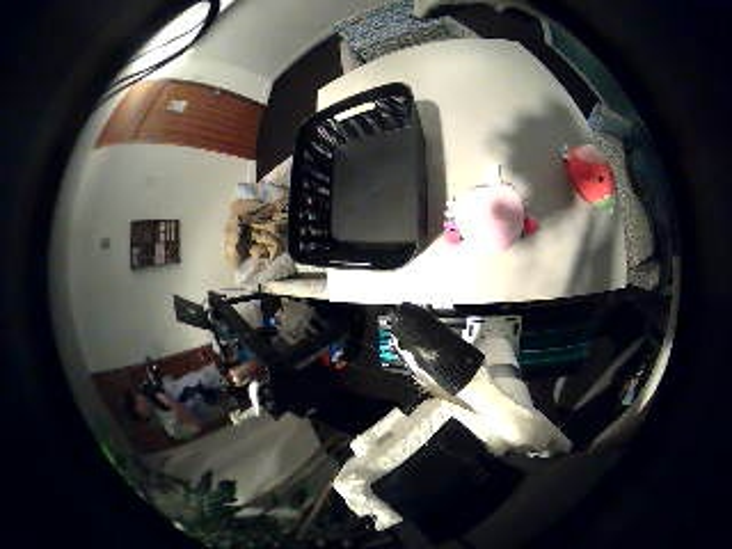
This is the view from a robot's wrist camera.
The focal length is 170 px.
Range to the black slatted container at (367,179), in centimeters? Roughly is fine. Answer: 41 cm from the camera.
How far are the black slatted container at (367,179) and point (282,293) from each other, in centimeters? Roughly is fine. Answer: ~80 cm
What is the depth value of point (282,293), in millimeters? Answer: I'd say 937 mm.
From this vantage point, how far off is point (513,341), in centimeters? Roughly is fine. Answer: Point (513,341) sits about 29 cm away.
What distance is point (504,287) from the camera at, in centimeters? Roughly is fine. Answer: 28 cm, roughly.
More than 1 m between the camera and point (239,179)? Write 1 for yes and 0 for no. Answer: 1
